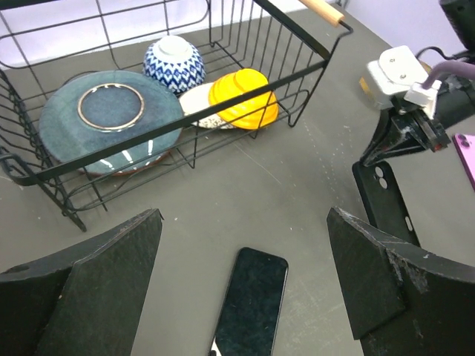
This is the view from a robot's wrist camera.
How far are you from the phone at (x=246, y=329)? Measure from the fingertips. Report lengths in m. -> 0.252 m.
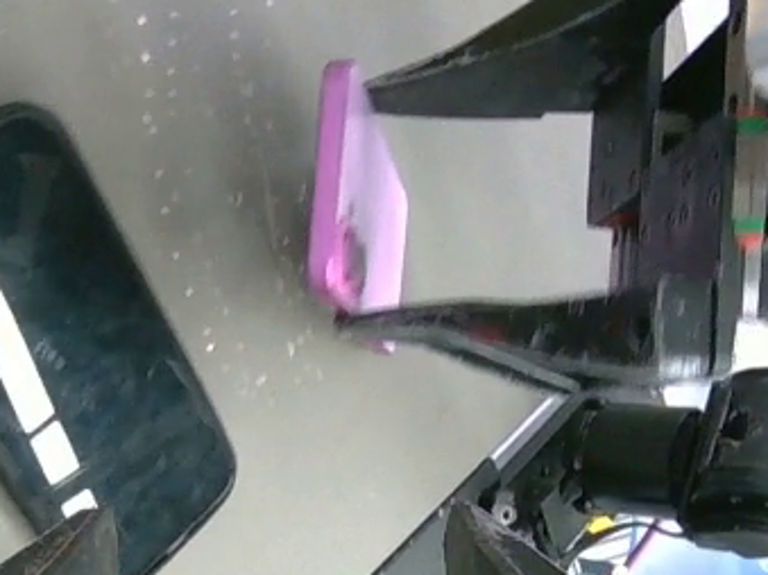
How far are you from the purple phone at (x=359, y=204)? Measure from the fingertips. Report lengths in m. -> 0.151 m.
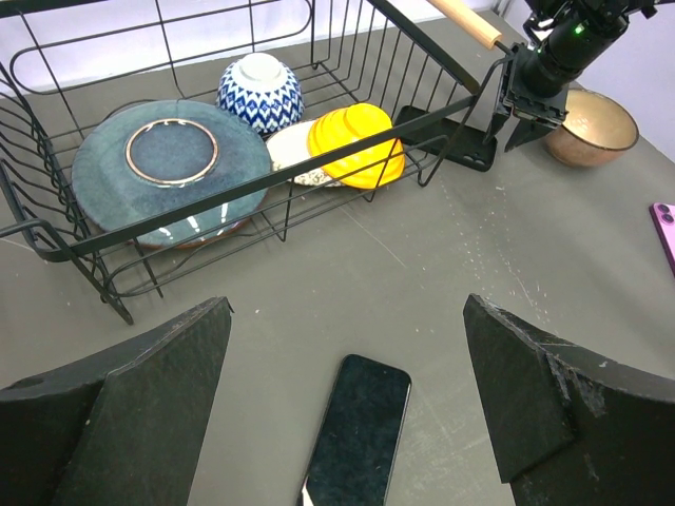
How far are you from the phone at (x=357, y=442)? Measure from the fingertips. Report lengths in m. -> 0.261 m.
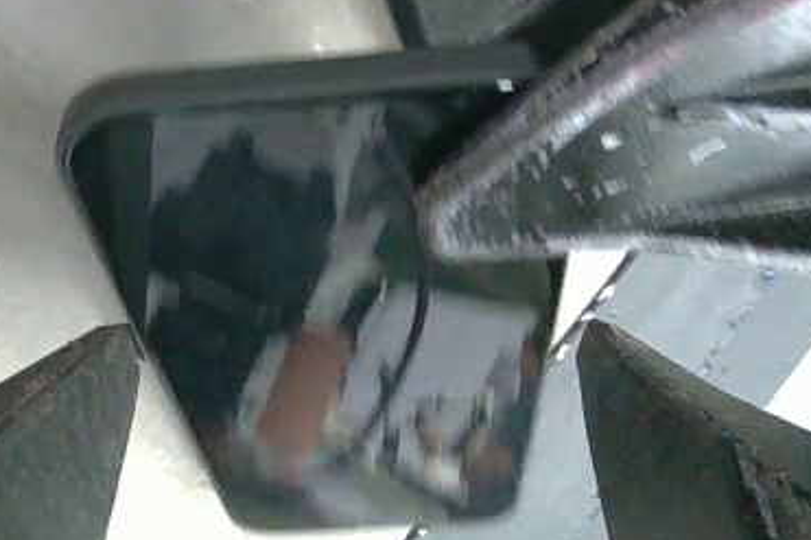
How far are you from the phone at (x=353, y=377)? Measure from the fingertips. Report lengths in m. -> 0.007 m.
